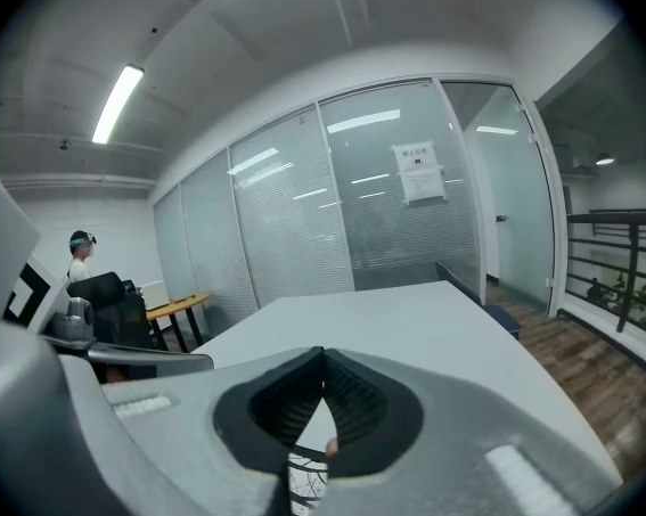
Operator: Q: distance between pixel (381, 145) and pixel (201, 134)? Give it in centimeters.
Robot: 237.7 centimeters.
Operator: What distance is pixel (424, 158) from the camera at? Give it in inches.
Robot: 46.4 inches.
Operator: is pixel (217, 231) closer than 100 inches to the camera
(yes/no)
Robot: Yes.
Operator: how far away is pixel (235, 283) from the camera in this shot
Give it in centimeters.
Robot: 192.4 centimeters.
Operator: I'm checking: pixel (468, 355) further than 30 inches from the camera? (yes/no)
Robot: No.
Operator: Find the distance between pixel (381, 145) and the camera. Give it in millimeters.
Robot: 1262 millimeters.
